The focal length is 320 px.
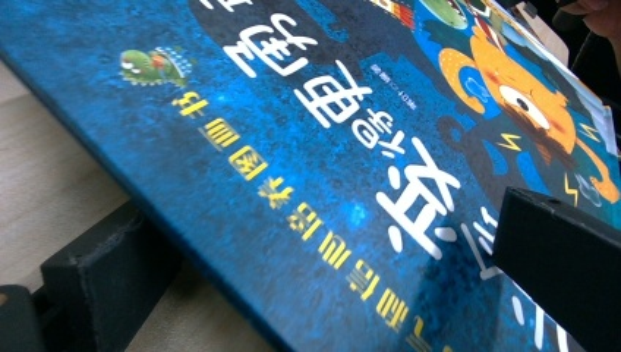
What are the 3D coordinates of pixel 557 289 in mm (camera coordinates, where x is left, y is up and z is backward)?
(-54, -25, -69)

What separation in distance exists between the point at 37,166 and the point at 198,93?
0.06 meters

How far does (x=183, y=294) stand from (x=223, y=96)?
0.194 feet

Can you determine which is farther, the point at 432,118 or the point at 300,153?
the point at 432,118

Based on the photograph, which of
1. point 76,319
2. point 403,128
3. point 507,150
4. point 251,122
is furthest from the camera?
point 507,150

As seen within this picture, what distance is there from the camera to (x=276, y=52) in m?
0.09

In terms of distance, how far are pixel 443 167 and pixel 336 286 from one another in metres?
0.06

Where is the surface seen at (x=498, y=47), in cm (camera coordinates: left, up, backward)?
(-11.8, 8.0, -19.7)

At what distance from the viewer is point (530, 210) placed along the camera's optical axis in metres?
0.07

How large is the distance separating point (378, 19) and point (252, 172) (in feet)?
0.35

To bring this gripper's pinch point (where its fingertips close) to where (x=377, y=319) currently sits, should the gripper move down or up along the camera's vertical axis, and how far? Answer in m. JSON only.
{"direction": "down", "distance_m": 0.022}

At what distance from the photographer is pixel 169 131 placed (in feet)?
0.22

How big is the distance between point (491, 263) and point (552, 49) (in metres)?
0.50

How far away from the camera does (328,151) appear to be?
82 mm

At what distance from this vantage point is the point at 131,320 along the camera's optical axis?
0.207 feet

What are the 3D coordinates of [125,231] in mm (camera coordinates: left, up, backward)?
(36, -11, -61)

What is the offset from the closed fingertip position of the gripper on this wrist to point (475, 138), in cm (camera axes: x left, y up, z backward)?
(-5.4, 2.2, -0.8)

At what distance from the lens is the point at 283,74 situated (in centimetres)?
9.0

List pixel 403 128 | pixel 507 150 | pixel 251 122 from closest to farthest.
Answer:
pixel 251 122 < pixel 403 128 < pixel 507 150

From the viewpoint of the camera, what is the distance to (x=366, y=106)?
9.9 cm

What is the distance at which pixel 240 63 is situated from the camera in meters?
0.09

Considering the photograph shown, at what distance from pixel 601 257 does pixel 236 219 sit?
7.1cm

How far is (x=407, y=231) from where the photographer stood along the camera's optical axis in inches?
3.18

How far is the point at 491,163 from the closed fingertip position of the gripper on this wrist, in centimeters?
5.8

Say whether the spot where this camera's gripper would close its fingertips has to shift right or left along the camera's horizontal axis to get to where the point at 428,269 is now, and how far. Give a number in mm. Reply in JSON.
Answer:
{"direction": "right", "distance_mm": 19}

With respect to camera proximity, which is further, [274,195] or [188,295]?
[188,295]
